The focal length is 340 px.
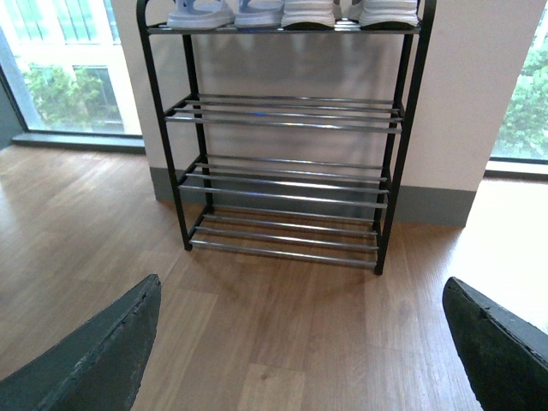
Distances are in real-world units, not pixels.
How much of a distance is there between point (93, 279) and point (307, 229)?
588mm

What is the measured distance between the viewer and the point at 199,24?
0.63 m

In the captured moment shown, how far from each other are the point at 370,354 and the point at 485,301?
658mm

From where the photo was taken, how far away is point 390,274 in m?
0.85

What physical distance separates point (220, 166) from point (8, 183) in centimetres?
89.5

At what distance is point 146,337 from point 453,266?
36.71 inches

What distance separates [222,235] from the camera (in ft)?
3.25

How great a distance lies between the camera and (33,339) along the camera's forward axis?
2.394ft

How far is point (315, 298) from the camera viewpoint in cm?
79.4

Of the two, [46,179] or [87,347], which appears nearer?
[87,347]

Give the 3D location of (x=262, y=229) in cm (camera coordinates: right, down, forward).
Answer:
(-3.5, 6.1, 101.3)

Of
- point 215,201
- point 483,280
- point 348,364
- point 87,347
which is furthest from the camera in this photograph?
point 215,201

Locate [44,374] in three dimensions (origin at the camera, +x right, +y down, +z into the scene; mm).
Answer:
(-42, 30, 62)

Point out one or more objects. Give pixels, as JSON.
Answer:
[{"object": "whole rack", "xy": [287, 171]}]

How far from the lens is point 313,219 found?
1042 mm

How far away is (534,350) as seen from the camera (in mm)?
69

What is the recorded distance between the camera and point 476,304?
3.32 inches

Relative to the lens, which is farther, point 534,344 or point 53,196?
point 53,196
